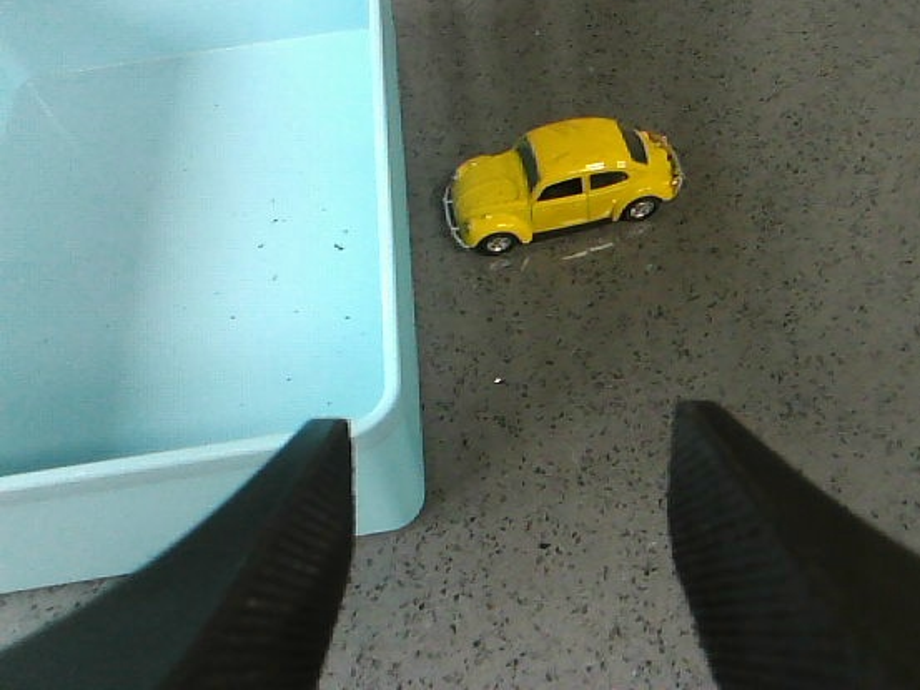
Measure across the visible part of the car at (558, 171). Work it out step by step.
Physical size ~ 4.7 cm
Endpoints: (548, 126), (571, 226)
Apparent size = sqrt((571 - 548)**2 + (226 - 126)**2) = 103 px
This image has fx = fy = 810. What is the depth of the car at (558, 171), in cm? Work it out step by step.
Distance from the camera = focal length * physical size / apparent size = 810 * 4.7 / 103 = 37.0 cm
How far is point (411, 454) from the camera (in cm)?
26.0
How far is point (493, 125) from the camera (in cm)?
43.4
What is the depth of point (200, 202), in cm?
41.1
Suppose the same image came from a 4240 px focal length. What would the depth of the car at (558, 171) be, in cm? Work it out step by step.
Distance from the camera = focal length * physical size / apparent size = 4240 * 4.7 / 103 = 193.5 cm
